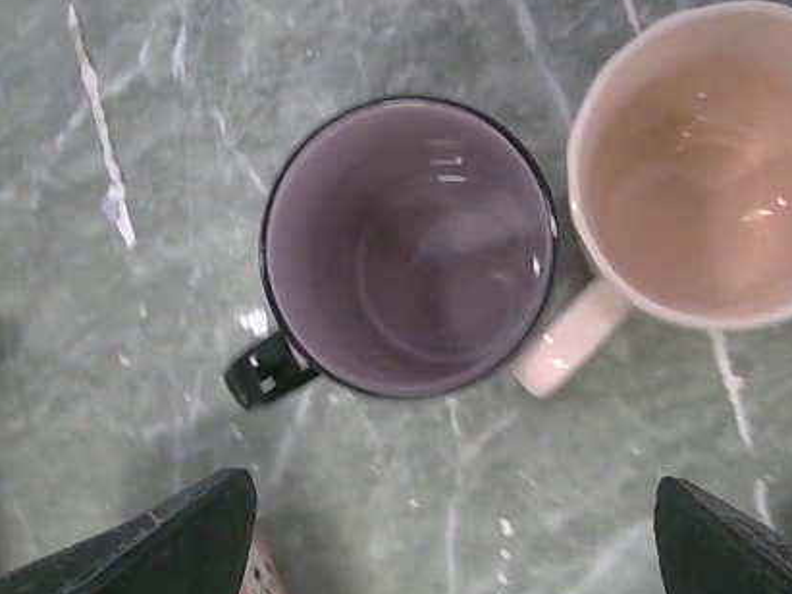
Sweeping your eyes across the image from right to left, which do you reach first, the peach mug seen at (740, 159) or the mauve mug seen at (409, 245)?

The peach mug.

If the image were mirrored left-to-right, which side would the mauve mug seen at (409, 245) be on relative to the peach mug seen at (740, 159), right or left?

Right.

